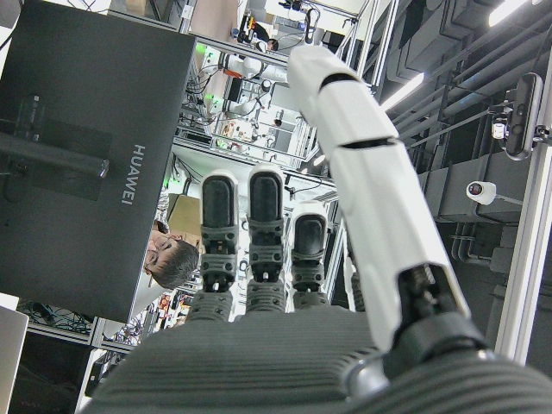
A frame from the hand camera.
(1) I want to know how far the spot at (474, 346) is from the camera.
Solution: I'd estimate 0.076 m.
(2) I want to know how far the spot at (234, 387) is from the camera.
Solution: I'd estimate 0.091 m.
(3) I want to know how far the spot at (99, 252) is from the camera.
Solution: I'd estimate 0.693 m.
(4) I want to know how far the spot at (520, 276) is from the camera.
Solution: I'd estimate 0.549 m.
